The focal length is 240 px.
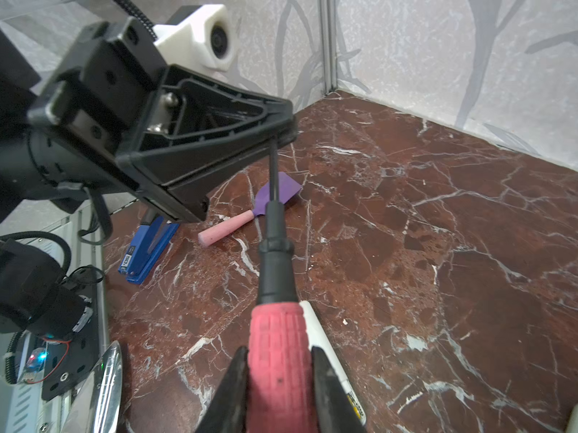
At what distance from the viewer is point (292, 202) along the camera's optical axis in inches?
18.09

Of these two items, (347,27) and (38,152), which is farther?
(347,27)

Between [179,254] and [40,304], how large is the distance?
18.5 cm

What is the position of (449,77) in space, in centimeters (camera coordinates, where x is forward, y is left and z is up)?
(51.1, -32.1, 26.3)

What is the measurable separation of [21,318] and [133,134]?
1.107 ft

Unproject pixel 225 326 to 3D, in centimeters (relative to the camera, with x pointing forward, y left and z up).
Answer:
(33.1, 8.8, -14.1)

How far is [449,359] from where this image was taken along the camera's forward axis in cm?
26.6

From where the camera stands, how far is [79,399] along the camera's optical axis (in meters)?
0.278

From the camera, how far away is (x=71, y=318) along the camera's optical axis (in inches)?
13.32

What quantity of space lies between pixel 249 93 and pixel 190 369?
315 millimetres

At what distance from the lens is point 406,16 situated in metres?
0.521

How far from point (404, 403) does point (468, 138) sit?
17.87 inches

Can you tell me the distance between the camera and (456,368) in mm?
260

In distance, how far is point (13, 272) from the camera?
27.7 cm

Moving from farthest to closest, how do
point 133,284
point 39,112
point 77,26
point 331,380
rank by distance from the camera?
point 77,26, point 133,284, point 39,112, point 331,380

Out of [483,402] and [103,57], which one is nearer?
[103,57]

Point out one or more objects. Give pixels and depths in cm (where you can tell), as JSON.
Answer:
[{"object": "blue stapler", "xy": [145, 251], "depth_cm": 41.3}, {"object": "white pen", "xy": [330, 356]}, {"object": "purple spatula", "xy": [239, 222], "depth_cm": 43.1}, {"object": "pink handle", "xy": [278, 337], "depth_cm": 7.8}]

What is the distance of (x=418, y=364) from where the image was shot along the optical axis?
0.268 m
